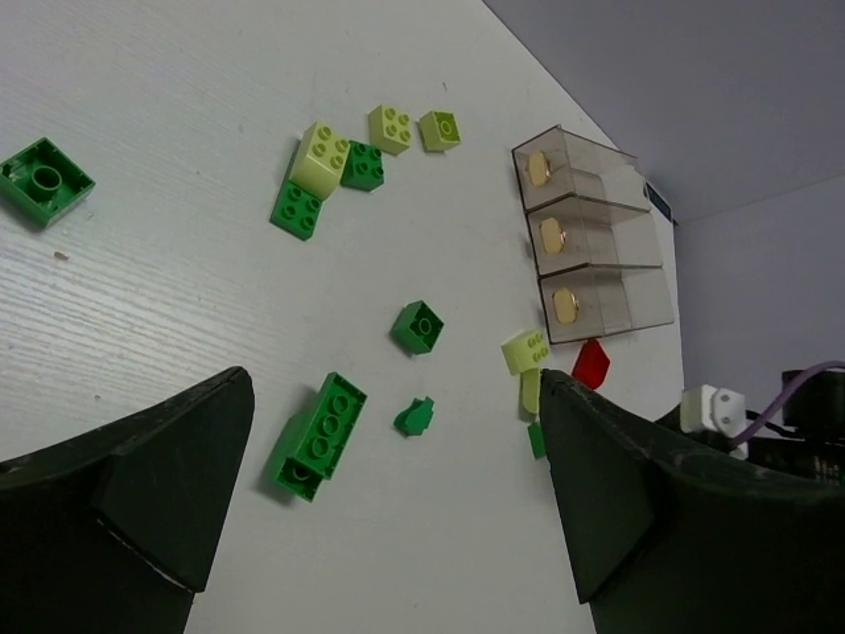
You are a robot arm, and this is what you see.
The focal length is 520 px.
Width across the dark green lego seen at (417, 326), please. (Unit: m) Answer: Approximately 0.039 meters
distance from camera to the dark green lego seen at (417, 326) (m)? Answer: Approximately 0.426 meters
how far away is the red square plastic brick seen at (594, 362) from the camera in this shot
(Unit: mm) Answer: Approximately 619 millimeters
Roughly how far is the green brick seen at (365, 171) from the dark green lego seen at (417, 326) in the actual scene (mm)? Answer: Approximately 133 millimeters
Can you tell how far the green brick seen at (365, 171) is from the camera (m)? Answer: Approximately 0.416 meters
